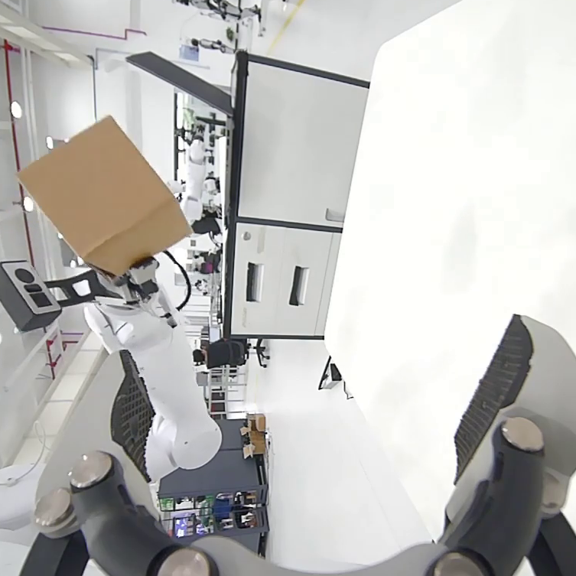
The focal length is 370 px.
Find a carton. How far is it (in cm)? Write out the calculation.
Location: (102, 195)
Opposite edges: (62, 233), (152, 167)
Span in pixels = √((152 - 62)² + (233 - 167)²) = 112 px
Actual span ≈ 7.8 cm
Depth = focal length × actual span / span in pixels = 370 × 7.8 / 112 = 25.8 cm
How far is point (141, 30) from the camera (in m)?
5.427
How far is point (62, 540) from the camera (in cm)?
7.2
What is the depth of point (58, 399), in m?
5.973
